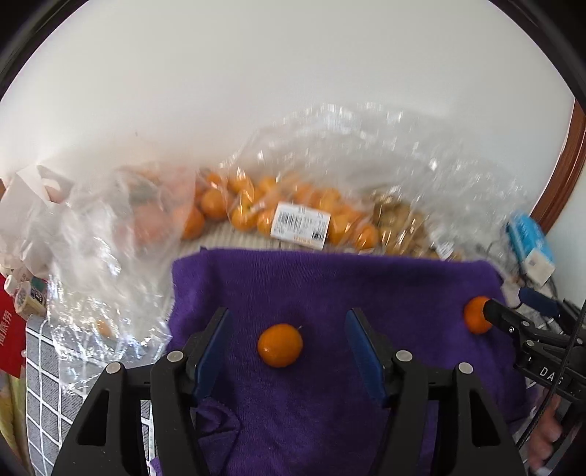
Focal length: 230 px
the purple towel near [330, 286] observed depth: 0.197 m
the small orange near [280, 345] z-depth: 0.146 m
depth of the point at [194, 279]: 0.165 m
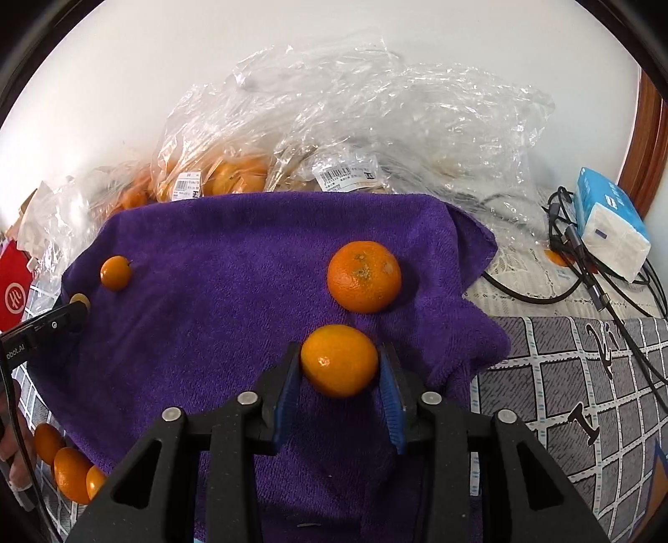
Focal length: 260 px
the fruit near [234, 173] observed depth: 0.230 m
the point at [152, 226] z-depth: 0.197 m
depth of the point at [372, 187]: 0.188 m
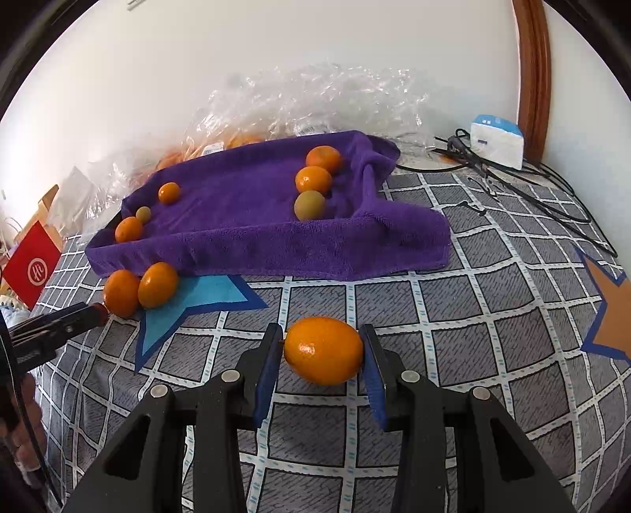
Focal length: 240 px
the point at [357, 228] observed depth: 0.144 m
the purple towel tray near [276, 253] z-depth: 0.161 m
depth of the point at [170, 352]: 0.136 m
